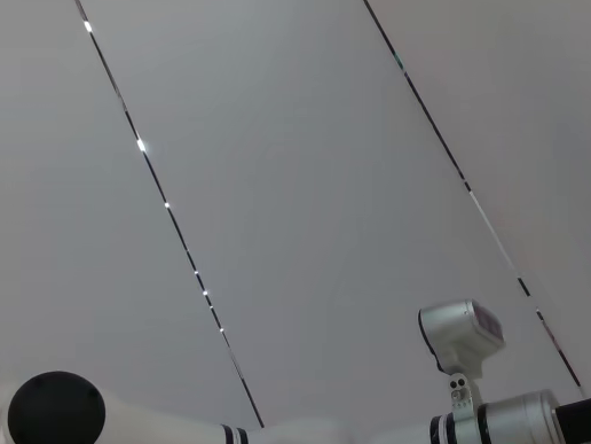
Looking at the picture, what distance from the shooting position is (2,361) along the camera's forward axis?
0.850m

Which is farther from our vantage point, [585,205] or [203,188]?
[203,188]

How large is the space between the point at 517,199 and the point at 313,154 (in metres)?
0.282

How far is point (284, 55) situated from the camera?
101.3cm

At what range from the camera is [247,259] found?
0.941 meters

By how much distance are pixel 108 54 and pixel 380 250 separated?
47.1 cm

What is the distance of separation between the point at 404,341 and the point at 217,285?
26.6 centimetres

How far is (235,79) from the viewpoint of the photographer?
994 mm

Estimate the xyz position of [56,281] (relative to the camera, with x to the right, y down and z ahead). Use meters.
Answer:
(-0.305, 0.076, 0.886)

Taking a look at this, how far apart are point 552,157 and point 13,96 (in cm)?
69.6

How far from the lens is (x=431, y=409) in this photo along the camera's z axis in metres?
0.930

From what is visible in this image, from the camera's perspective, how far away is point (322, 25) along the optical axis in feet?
3.380

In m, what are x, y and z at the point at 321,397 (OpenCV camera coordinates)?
(0.034, 0.230, 0.914)

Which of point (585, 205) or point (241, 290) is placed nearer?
point (585, 205)

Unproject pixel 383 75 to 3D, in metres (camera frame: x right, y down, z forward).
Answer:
(0.129, -0.216, 1.025)

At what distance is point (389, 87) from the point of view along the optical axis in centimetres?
102.2

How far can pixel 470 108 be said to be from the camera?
93.8 centimetres

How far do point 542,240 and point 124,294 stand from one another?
545 millimetres

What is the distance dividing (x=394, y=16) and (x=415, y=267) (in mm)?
368

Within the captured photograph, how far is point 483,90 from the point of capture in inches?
35.30

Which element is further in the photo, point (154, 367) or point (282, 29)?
point (282, 29)
